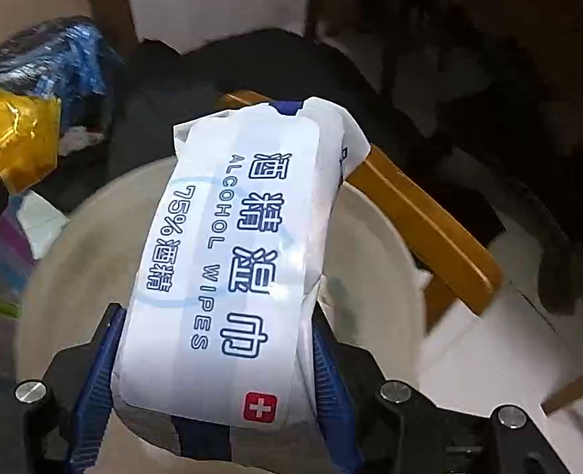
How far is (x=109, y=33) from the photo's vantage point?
3.824 ft

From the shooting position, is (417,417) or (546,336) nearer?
(417,417)

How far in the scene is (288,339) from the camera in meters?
0.098

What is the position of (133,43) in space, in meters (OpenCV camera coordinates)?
(-0.472, -0.597, 1.113)

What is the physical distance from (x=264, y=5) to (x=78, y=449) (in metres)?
1.530

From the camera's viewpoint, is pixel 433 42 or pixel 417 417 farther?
pixel 433 42

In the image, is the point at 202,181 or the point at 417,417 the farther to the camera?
the point at 202,181

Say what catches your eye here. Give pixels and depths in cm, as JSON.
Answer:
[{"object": "white alcohol wipes pack", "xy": [235, 258], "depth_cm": 10.5}, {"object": "wooden chair", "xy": [424, 218], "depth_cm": 29.9}]

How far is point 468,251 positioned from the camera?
0.285 meters

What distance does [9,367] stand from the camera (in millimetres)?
280

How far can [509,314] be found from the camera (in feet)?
2.920

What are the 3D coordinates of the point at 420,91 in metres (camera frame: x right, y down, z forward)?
(0.476, -0.499, 1.368)

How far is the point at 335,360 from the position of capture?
0.092 m

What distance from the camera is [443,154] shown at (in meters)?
1.118

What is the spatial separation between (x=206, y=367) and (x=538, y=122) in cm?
106.8

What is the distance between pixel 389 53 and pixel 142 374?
4.325 feet

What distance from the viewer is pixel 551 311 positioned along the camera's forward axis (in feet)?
2.937

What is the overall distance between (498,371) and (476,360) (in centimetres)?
6.3
